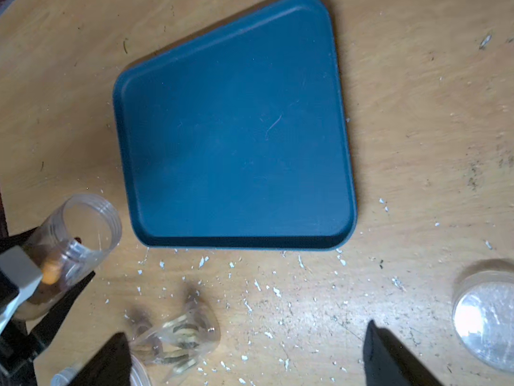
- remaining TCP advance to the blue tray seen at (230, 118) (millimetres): 269
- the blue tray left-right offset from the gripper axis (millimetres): 17 left
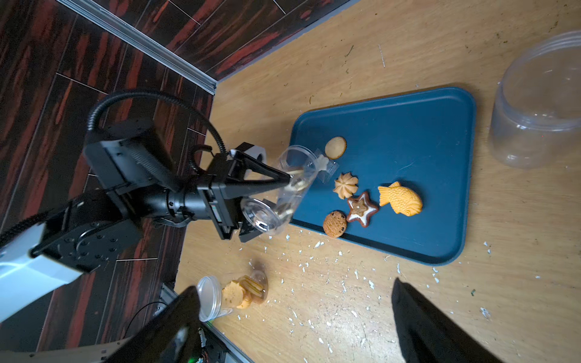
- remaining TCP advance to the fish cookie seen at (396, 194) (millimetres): 182
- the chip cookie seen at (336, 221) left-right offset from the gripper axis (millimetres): 66 right
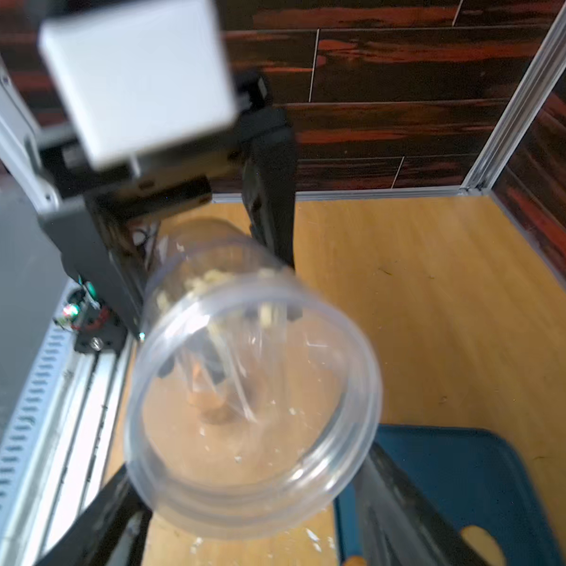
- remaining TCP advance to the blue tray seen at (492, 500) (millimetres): 149
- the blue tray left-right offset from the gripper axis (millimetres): 265 right
